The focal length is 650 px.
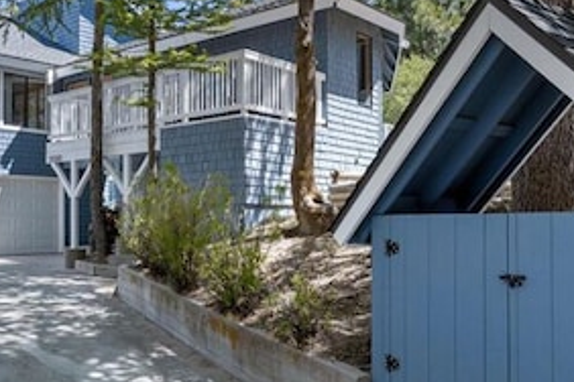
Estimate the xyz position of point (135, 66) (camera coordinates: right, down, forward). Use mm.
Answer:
(-2602, -2133, 11070)

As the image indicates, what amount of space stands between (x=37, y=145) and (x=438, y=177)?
50.5ft

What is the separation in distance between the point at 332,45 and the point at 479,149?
9.89 metres

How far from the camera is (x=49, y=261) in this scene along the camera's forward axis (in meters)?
15.1

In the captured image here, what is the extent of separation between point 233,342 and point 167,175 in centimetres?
280

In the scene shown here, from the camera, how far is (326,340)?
17.3 ft

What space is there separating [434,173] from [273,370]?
2142 millimetres

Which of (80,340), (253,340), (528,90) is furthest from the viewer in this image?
(80,340)

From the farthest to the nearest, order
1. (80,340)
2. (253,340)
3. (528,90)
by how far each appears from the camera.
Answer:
1. (80,340)
2. (253,340)
3. (528,90)

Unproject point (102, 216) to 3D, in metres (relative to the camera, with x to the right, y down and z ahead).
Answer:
(-3.70, 0.52, 12.92)

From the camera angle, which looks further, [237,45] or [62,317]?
[237,45]

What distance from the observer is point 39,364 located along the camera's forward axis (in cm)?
620

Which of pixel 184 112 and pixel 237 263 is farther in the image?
pixel 184 112

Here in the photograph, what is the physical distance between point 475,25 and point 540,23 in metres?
0.34

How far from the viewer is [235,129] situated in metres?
11.8

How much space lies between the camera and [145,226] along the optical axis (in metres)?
8.30

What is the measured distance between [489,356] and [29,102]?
16.6 m

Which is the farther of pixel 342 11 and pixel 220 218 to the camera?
pixel 342 11

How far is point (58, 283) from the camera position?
36.0 feet

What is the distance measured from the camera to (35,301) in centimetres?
926

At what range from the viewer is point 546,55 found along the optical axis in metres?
3.46

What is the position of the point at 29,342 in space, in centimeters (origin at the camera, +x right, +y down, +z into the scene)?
(-281, 165, 699)

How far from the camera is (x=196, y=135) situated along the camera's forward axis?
12.5m
